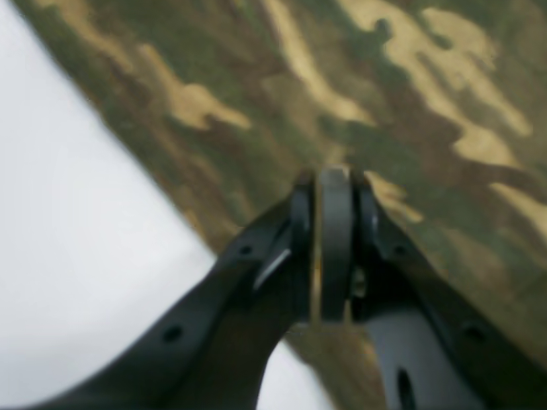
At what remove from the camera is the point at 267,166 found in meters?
0.19

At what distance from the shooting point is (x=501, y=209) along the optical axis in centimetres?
15.7

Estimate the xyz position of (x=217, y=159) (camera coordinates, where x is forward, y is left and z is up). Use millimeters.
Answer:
(191, 27, 23)

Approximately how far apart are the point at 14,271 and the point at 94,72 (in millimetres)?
133

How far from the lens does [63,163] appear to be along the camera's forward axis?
21.8 centimetres

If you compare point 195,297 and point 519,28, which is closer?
point 195,297

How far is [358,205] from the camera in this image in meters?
0.09

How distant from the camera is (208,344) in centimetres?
6.2

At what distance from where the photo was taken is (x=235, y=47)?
0.621 feet

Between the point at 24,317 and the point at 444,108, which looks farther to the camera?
the point at 24,317

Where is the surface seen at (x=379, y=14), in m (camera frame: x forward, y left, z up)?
(0.171, -0.052, 0.093)

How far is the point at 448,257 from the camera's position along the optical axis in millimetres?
163

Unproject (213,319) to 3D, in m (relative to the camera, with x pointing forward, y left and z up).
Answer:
(0.066, 0.010, -0.020)

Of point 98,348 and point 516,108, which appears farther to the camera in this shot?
point 98,348

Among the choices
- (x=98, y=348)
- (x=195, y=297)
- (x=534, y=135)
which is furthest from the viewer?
(x=98, y=348)

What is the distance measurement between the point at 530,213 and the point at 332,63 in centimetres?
12.1

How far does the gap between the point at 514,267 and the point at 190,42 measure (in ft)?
0.65

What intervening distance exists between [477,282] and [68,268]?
0.742ft

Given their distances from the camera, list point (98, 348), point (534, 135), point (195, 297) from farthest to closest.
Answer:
1. point (98, 348)
2. point (534, 135)
3. point (195, 297)

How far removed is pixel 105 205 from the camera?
213mm

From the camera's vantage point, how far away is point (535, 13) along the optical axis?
0.15 metres

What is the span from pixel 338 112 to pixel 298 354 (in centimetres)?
12.6

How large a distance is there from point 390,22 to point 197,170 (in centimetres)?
12.1
